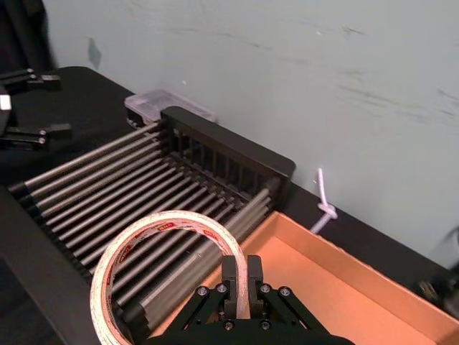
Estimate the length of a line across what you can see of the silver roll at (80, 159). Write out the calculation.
True size ≈ 17.3 cm
Edge pixels: (27, 186), (156, 123)
Size in pixels = √((156 − 27)² + (186 − 123)²) = 144 px
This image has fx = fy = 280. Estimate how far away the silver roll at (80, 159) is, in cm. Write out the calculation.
Distance = focal length × true size ÷ size in pixels = 280 × 17.3 ÷ 144 = 33.6 cm
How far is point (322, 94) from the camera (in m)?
0.348
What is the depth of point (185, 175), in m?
0.417
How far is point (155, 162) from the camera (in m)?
0.434
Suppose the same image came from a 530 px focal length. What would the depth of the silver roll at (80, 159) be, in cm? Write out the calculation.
Distance = focal length × true size ÷ size in pixels = 530 × 17.3 ÷ 144 = 63.7 cm
